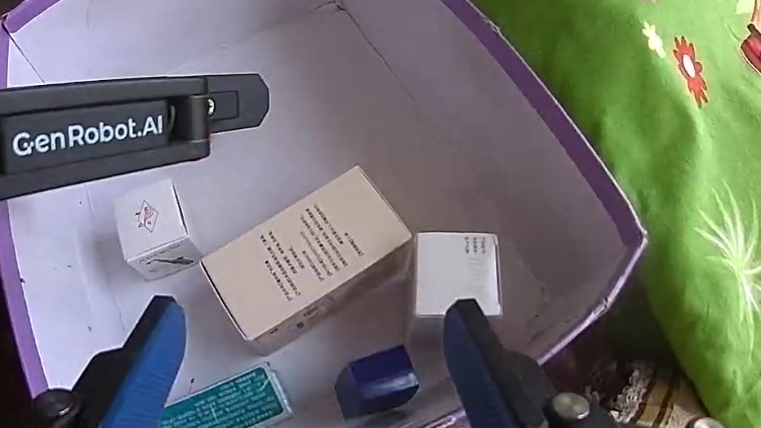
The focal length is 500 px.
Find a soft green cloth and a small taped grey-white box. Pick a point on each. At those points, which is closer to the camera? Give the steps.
Soft green cloth: at (718, 134), depth ≈ 18.4 cm
Small taped grey-white box: at (160, 248), depth ≈ 26.3 cm
Comparison: 18.4 < 26.3
Closer to the camera: soft green cloth
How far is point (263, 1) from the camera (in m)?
0.368
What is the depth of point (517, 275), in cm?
27.4
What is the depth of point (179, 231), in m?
0.266
